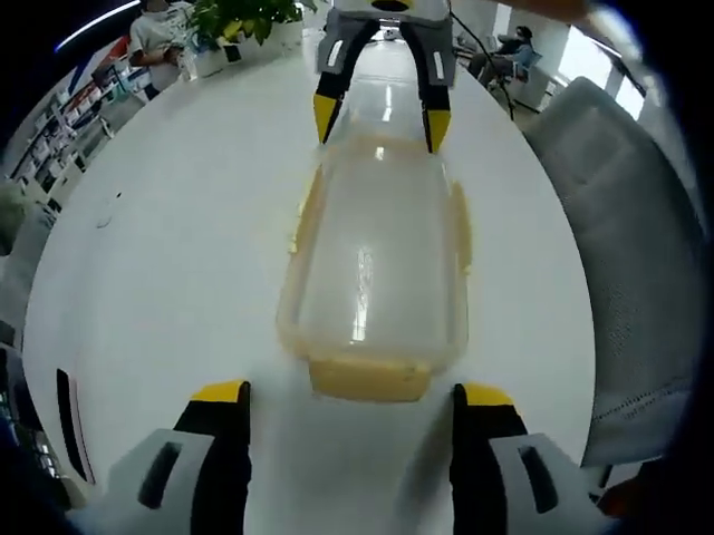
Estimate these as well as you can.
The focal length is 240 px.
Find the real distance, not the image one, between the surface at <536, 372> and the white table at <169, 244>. 12.1 inches
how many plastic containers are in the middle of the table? just one
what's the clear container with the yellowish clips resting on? it's resting on the white table.
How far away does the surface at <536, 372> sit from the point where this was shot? 4.5 inches
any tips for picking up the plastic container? grip it gently by the rim
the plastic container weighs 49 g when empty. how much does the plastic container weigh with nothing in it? it weighs 49 g when empty.
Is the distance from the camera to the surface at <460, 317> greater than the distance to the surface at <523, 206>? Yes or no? no
